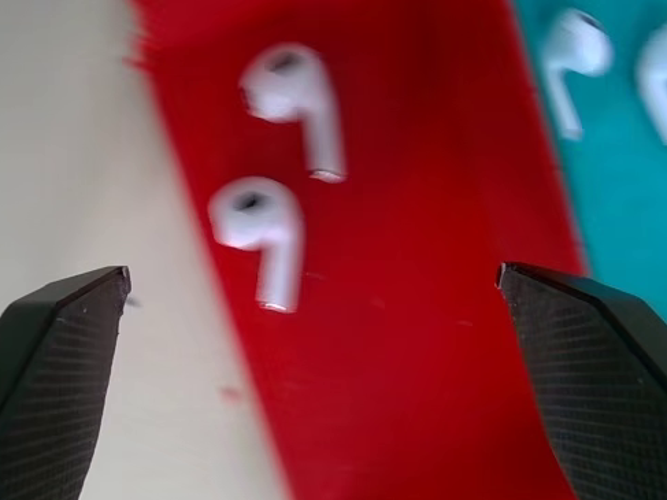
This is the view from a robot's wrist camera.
Operator: ok so the spot at pixel (237,107) and the spot at pixel (73,302), which one is further away from the camera in this shot
1) the spot at pixel (73,302)
2) the spot at pixel (237,107)
Robot: 2)
Operator: What distance separates the earbuds at (262,232) from the camera?
1) 3in
2) 2in
3) 4in
4) 7in
Robot: 4)
Operator: What margin of depth does the spot at pixel (241,348) have over the spot at pixel (41,413)? No need to be exact.
Robot: 4in
Operator: Need to know the nearer one: the spot at pixel (527,356) or the spot at pixel (326,62).
1) the spot at pixel (527,356)
2) the spot at pixel (326,62)
Robot: 1)
Operator: Between the spot at pixel (527,356) and the spot at pixel (241,348), how far is it?
1) 2in
2) 4in
3) 3in
Robot: 2)
Operator: What's the z-distance of the spot at pixel (307,106) from the camera?
1) 7in
2) 3in
3) 14in
4) 2in
Robot: 1)
Operator: Based on this photo, what's the distance between the spot at pixel (307,106) and the spot at pixel (73,302)?
1) 5in
2) 10in
3) 7in
Robot: 1)
